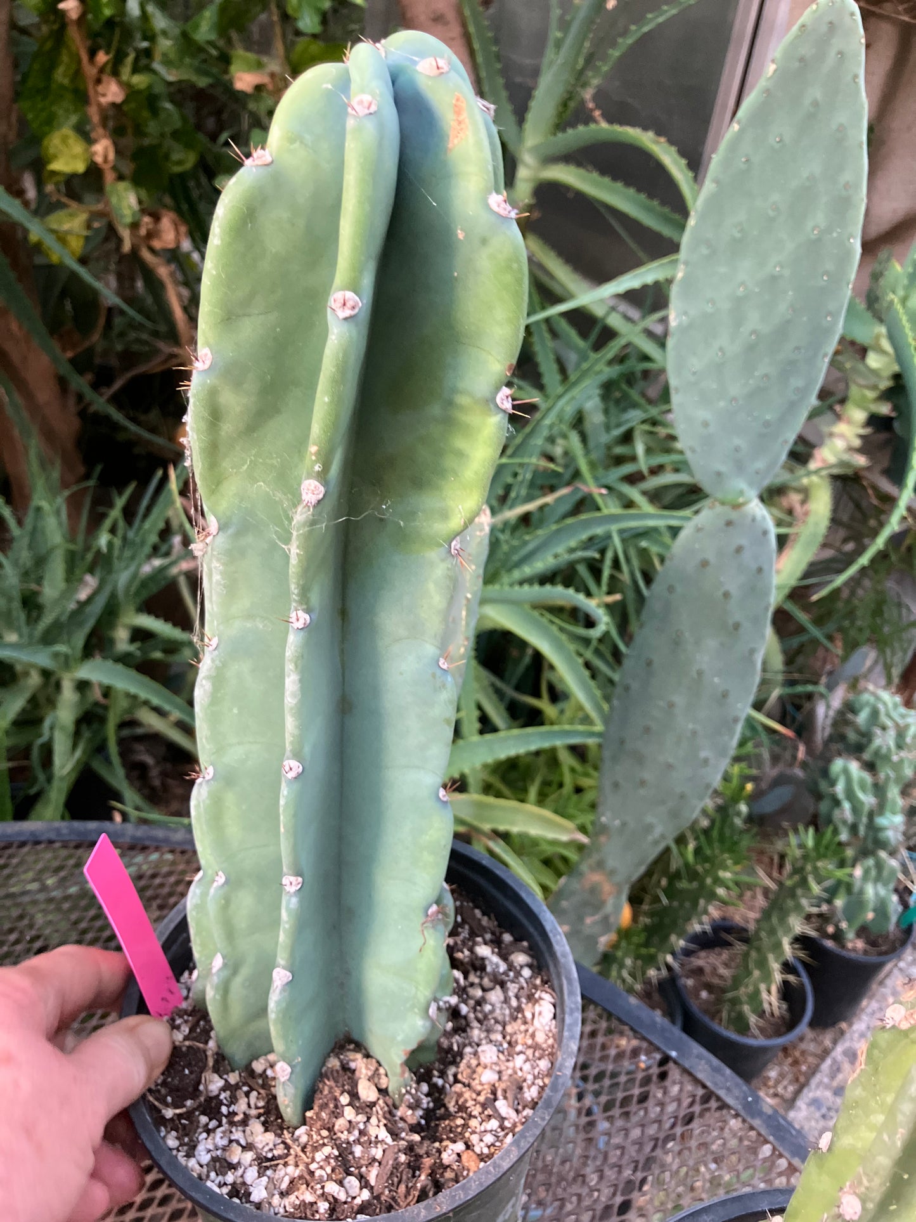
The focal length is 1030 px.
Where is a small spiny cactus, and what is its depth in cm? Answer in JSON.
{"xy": [781, 930], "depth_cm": 71.0}
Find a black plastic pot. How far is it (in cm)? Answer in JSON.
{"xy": [722, 1037], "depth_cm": 75.6}
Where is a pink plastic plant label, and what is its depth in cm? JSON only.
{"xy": [132, 929], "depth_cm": 41.8}
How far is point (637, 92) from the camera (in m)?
0.825
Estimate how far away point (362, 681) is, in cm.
38.1
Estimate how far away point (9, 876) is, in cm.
54.8
